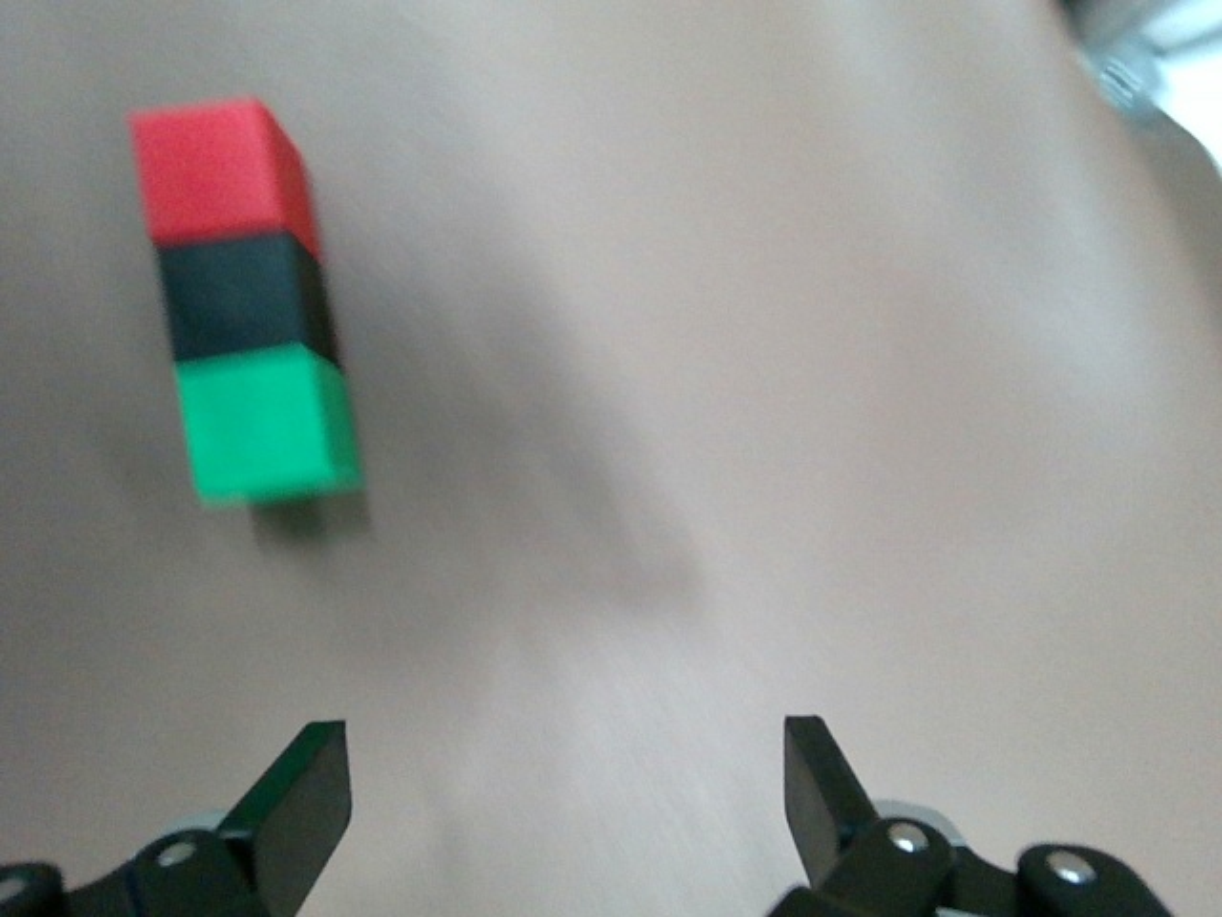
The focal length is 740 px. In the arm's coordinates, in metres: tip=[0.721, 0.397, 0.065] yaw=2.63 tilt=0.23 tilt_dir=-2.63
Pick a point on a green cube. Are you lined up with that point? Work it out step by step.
Green cube: pixel (264, 411)
Going straight down, the gripper lands at: (554, 671)
Offset right in the image ≈ -0.074 m
Offset up in the image ≈ 0.074 m
Image right, in the arm's axes = (cos(yaw), sin(yaw)) = (cos(2.63), sin(2.63)) = (-0.872, 0.490)
Image up, in the arm's axes = (-sin(yaw), cos(yaw)) = (-0.490, -0.872)
Move = offset right × image right + offset up × image up = -0.074 × (-0.872, 0.490) + 0.074 × (-0.490, -0.872) = (0.028, -0.101) m
New position = tip + move = (0.721, 0.397) + (0.028, -0.101) = (0.749, 0.296) m
Distance to move = √(0.028² + (-0.101)²) = 0.105 m
Lined up (within 0.02 m)? 0.105 ≥ 0.02, so no
